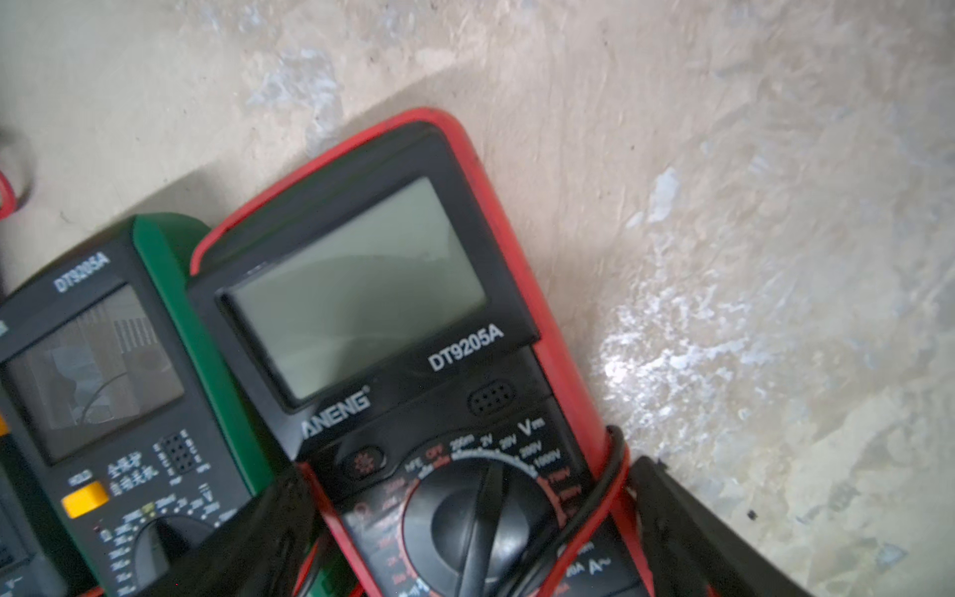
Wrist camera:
The red ANENG multimeter at 361,289 within 9 centimetres of the fingers' ends?

yep

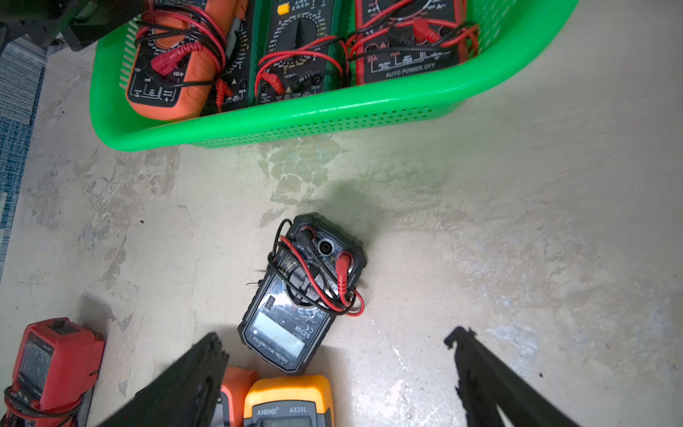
The green basket at 296,114 within 5 centimetres of the fingers' ends?

nope

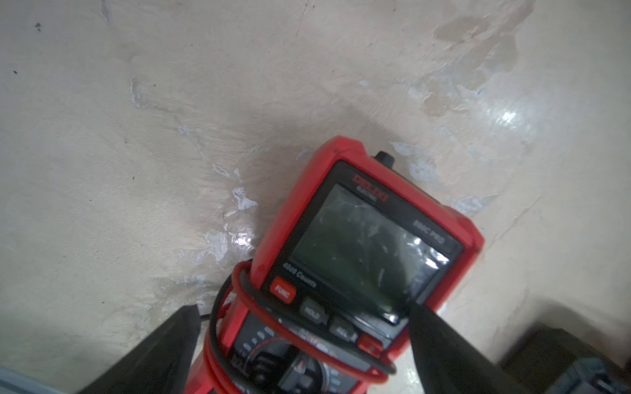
The red multimeter at 359,245 within 5.1 centimetres of the fingers' ends?

yep

